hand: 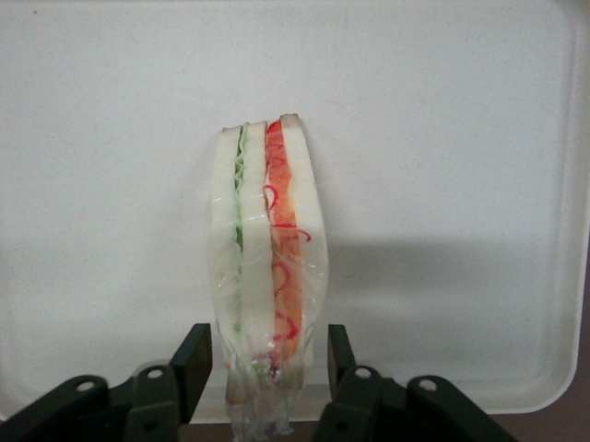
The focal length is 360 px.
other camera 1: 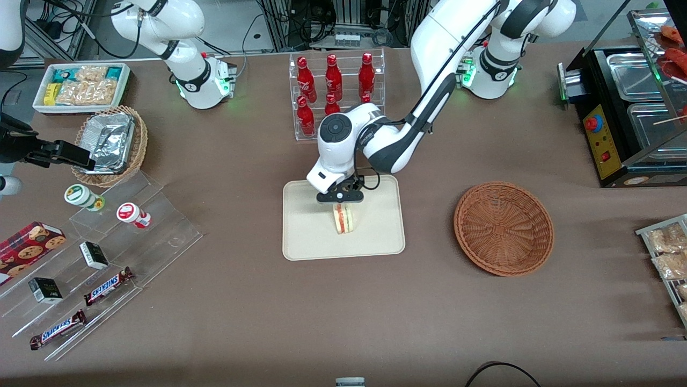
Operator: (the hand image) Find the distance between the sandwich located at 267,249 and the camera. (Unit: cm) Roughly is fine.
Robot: 16 cm.
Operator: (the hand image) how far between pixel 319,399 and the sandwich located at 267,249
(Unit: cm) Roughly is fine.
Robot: 13 cm.
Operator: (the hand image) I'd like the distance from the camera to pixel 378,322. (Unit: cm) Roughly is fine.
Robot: 23 cm.
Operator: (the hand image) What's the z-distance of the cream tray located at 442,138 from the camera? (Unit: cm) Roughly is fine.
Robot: 22 cm.
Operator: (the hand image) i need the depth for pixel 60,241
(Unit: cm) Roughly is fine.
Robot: 22 cm.
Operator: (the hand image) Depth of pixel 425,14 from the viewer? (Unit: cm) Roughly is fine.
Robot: 21 cm.
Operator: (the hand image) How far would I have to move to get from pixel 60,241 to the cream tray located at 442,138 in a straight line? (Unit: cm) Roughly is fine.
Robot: 24 cm.
